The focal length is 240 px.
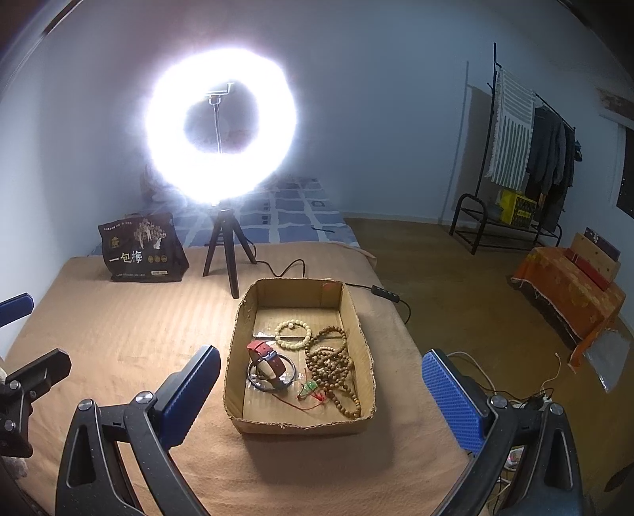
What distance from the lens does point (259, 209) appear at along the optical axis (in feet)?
3.15

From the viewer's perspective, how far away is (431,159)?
5.431 ft

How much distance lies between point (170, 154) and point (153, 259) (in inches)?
9.72

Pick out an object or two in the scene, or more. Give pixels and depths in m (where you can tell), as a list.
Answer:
- black printed bag [141, 248]: 0.463 m
- black tripod [225, 253]
- metal bangle [254, 377]
- cream bead bracelet [293, 335]
- shallow cardboard box [237, 337]: 0.325 m
- wooden floor [455, 285]: 1.163 m

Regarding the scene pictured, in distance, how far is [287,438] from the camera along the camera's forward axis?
254mm

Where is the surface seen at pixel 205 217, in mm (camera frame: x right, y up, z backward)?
(-440, 227, -859)

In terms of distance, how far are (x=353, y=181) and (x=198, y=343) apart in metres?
1.65

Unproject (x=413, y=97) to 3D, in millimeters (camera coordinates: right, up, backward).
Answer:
(706, 1329, -1355)

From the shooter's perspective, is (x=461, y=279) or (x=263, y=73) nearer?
(x=263, y=73)

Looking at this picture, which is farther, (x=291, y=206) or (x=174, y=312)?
(x=291, y=206)

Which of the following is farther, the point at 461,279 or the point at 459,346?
the point at 461,279

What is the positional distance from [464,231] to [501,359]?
4.693 feet

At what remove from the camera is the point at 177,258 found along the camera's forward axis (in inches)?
19.19

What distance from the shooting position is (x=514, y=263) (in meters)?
1.47

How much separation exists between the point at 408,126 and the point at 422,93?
32.7 cm

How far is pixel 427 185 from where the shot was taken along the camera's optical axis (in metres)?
1.78

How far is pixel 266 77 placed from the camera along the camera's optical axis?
0.29 m

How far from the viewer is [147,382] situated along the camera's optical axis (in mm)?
281
